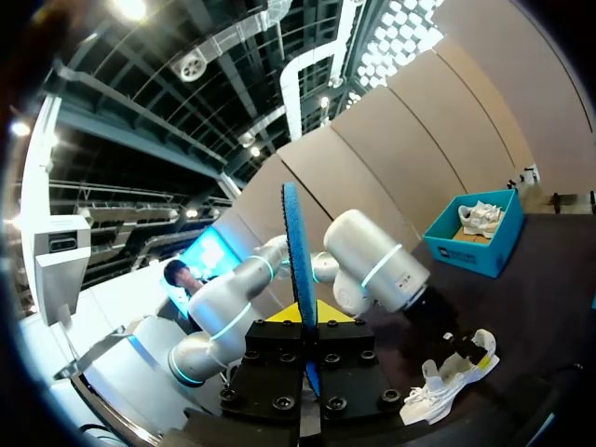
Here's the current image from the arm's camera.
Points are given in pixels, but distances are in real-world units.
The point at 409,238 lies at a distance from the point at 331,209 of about 94.2 cm.
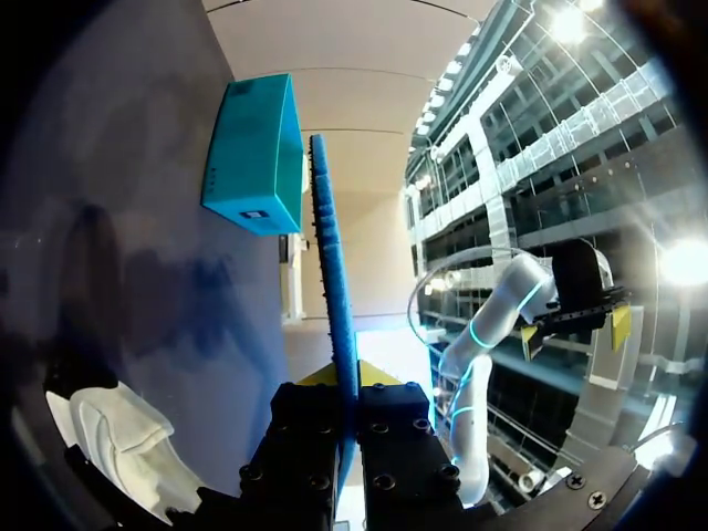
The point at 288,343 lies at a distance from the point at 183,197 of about 209.6 cm.
